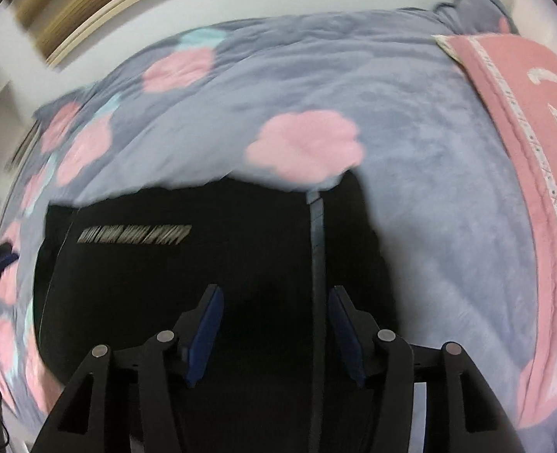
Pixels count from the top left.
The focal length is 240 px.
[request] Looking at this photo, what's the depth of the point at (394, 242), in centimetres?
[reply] About 23.6 centimetres.
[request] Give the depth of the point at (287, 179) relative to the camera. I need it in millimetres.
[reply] About 291 millimetres.
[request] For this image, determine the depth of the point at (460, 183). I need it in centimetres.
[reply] About 24.3 centimetres.
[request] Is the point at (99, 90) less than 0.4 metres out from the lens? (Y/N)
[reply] N.
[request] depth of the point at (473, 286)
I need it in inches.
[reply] About 7.7 inches.
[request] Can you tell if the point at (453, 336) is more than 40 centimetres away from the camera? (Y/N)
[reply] N.
